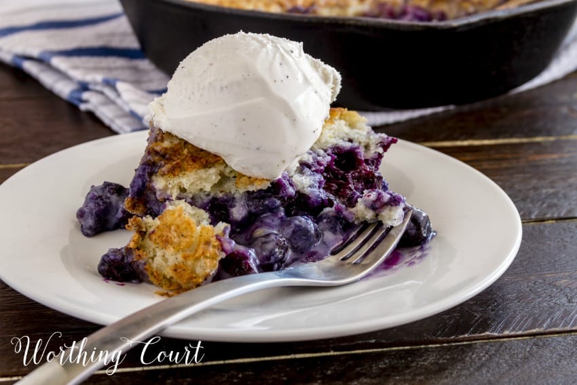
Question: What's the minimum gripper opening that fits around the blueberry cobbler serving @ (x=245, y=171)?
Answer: 11.0 centimeters

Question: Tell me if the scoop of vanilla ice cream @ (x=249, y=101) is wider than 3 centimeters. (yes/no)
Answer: yes

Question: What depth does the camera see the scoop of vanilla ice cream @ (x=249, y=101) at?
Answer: 38.8 centimeters

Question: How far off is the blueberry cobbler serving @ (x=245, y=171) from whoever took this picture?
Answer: 39.8 centimeters

